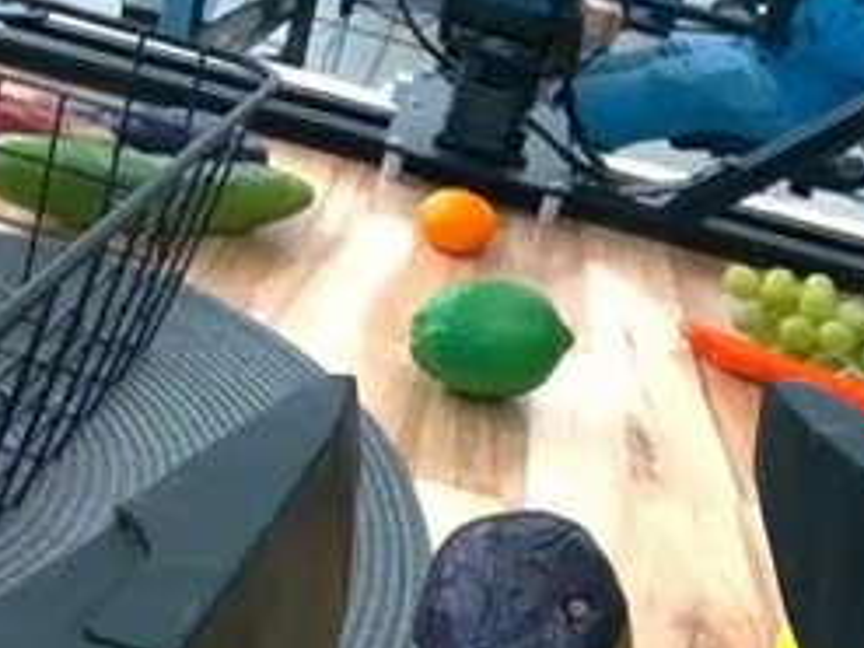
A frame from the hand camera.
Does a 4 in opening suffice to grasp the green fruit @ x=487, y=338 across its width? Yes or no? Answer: Yes.
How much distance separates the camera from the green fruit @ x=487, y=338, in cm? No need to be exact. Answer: 48 cm.
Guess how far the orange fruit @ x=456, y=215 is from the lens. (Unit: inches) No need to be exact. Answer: 25 in.
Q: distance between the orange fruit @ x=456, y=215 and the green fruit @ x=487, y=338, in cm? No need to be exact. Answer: 18 cm.
